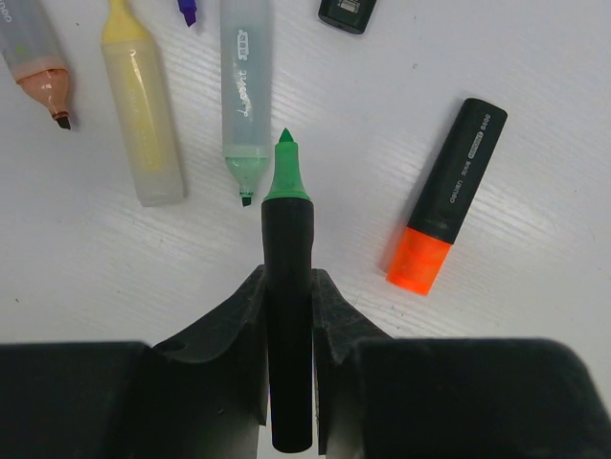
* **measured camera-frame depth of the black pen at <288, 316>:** 119 mm
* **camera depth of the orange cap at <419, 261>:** 198 mm
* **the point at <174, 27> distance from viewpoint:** 182 mm
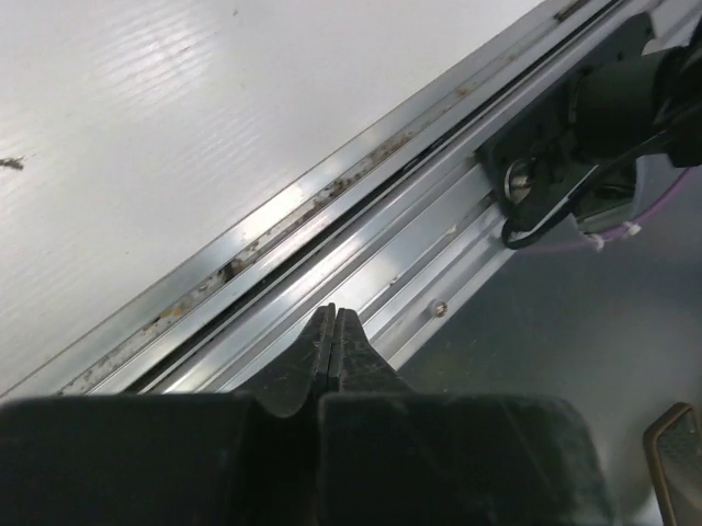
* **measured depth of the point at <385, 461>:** 31 mm
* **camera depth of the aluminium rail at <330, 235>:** 237 mm
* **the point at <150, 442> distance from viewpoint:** 32 mm
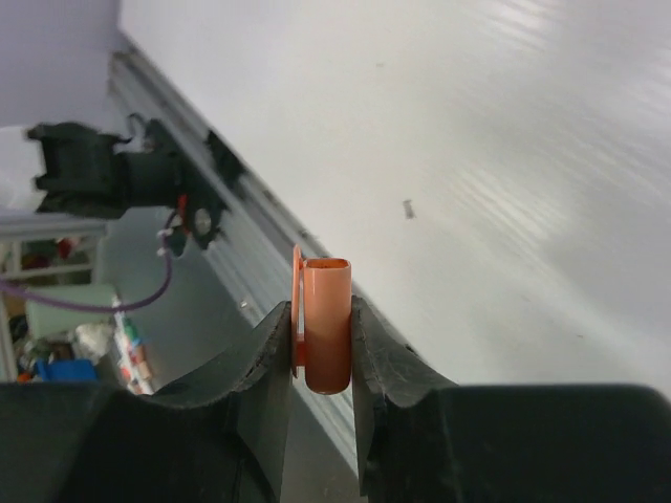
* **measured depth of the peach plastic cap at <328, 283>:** 119 mm
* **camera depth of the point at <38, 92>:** 598 mm
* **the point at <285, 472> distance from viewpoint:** 404 mm
